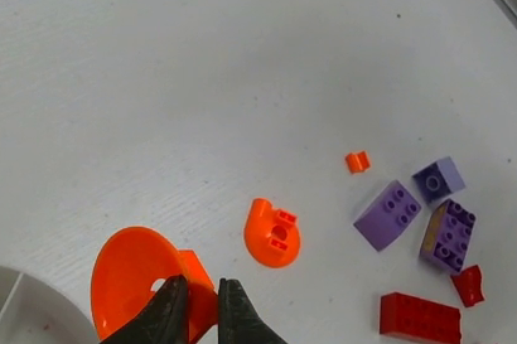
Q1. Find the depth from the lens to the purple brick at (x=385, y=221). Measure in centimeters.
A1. about 40.1 centimeters

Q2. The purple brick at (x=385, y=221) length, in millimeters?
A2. about 53 millimeters

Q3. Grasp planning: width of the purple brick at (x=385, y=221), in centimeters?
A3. about 3.3 centimeters

